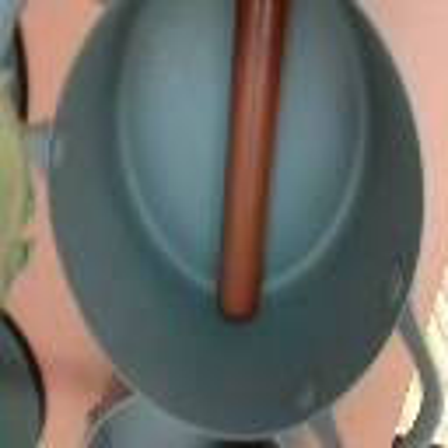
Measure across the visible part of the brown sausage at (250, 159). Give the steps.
Actual span ≈ 2.4 cm
Edges: (229, 158), (271, 161)
Span in pixels = √((271 - 229)² + (161 - 158)²) = 42 px
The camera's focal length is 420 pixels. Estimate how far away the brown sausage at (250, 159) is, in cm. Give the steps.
Distance = focal length · actual span / span in pixels = 420 · 2.4 / 42 = 24.0 cm
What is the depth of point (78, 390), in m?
0.30
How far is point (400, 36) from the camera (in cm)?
23.8
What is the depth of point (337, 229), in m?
0.26
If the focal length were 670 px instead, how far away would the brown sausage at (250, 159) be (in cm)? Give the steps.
Distance = focal length · actual span / span in pixels = 670 · 2.4 / 42 = 38.3 cm
